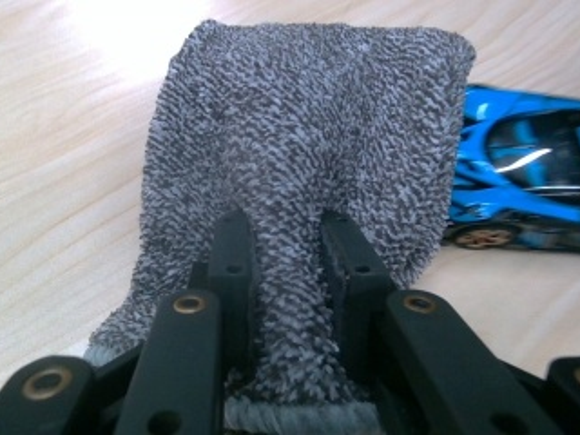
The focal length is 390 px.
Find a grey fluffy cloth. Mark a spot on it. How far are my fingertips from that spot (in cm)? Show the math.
Where the fingertips would meet: pixel (278, 243), depth: about 11.4 cm
Grey fluffy cloth: pixel (307, 122), depth: about 9.8 cm
Forward = object depth - fingertip depth = 9.8 - 11.4 = -1.6 cm
Right of the fingertips: about 0.6 cm
Down from the fingertips: about -3.1 cm
Straight-line distance = sqrt(forward^2 + right^2 + down^2) = sqrt((-1.6)^2 + 0.6^2 + (-3.1)^2) = 3.5 cm
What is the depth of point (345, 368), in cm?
7.7
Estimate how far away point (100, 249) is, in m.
0.156
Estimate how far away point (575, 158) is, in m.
0.144
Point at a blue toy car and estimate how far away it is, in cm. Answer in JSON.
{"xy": [542, 167], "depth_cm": 14.6}
